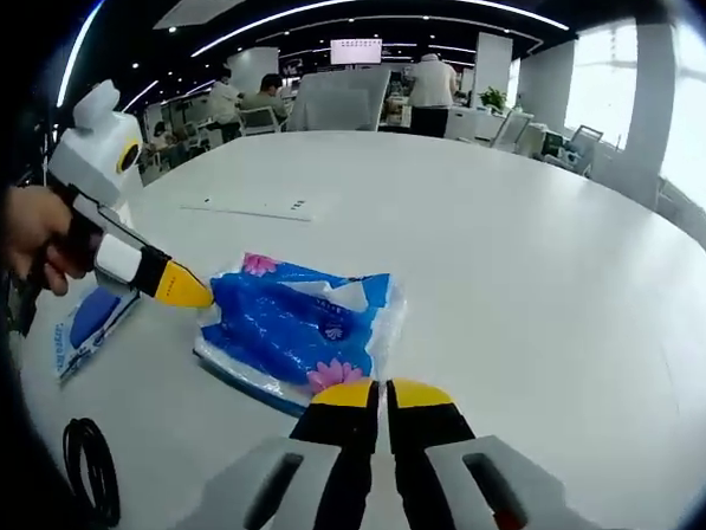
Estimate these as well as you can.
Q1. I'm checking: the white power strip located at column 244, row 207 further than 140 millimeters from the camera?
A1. yes

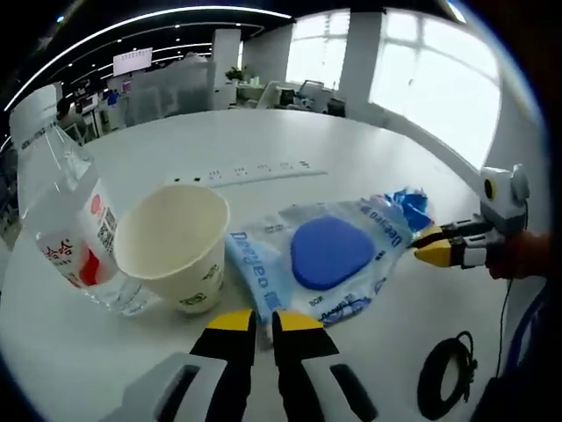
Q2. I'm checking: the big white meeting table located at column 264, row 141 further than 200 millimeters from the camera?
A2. yes

